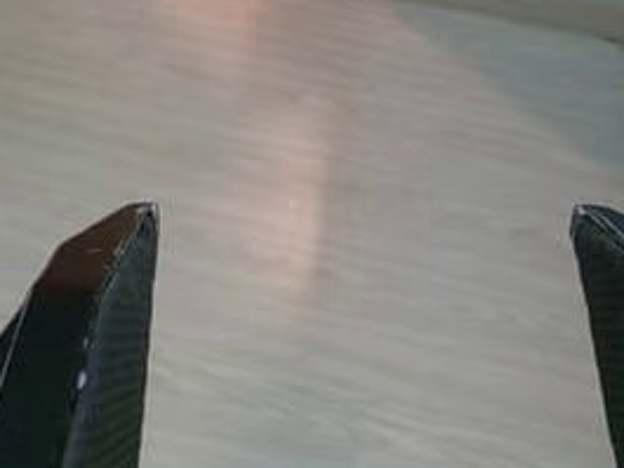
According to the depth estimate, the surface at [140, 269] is 10.3 centimetres from the camera.
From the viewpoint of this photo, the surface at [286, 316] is 104.0 centimetres away.
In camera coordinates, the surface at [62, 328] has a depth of 8.4 centimetres.
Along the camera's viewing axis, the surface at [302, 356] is 100.8 centimetres out.
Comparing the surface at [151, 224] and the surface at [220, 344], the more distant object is the surface at [220, 344].
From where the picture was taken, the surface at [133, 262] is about 9.8 centimetres away.
